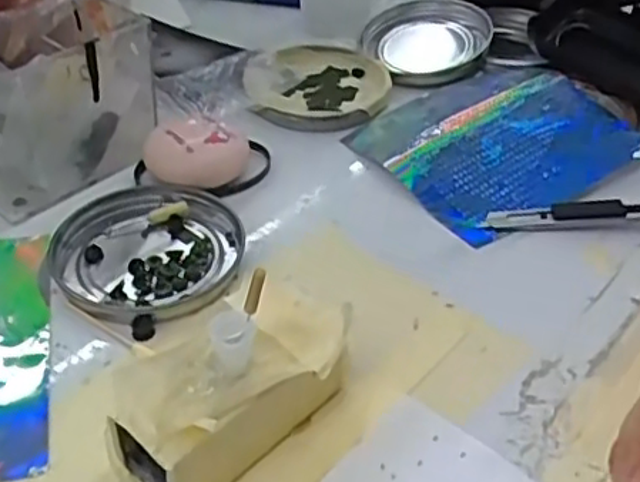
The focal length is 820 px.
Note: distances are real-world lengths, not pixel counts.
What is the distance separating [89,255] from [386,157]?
15.0cm

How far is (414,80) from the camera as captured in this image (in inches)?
18.27

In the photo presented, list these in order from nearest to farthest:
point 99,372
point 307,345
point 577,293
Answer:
point 307,345
point 99,372
point 577,293

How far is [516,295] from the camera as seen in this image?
0.335 metres

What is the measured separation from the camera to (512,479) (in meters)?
0.271

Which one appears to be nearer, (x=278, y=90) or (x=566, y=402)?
(x=566, y=402)

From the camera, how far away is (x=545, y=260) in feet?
1.158

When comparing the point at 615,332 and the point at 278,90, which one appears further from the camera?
the point at 278,90

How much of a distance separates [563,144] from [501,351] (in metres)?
0.143

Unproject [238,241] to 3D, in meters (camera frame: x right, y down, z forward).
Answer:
(-0.036, 0.000, 0.358)

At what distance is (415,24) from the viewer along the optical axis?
20.07 inches

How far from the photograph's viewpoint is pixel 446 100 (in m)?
0.438

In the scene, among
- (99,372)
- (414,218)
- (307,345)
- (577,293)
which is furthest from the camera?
(414,218)

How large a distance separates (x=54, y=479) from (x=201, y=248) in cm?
11.9

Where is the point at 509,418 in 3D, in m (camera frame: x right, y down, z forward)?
(0.067, 0.063, 0.291)

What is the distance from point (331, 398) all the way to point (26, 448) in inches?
4.12

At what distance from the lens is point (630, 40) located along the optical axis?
0.457m

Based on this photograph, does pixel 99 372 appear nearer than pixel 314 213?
Yes

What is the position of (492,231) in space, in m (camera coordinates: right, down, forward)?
(0.078, -0.004, 0.369)

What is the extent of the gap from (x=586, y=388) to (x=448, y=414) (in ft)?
0.176

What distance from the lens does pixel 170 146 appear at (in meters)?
0.379

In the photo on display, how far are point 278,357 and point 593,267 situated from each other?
157 mm

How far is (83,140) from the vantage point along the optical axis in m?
0.388
